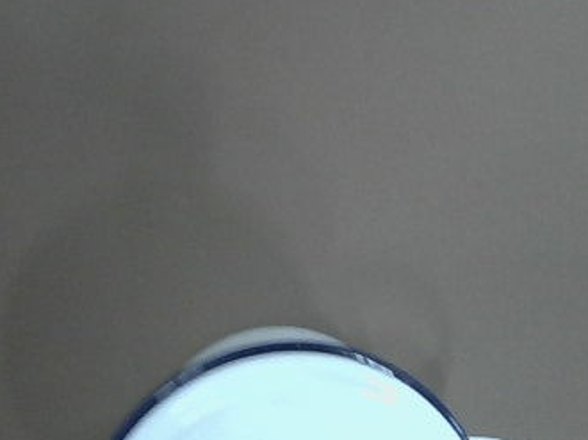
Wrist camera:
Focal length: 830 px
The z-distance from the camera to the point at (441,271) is 0.329 m.
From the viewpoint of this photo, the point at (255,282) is 0.324 m away.
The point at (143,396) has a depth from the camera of 0.320 m.
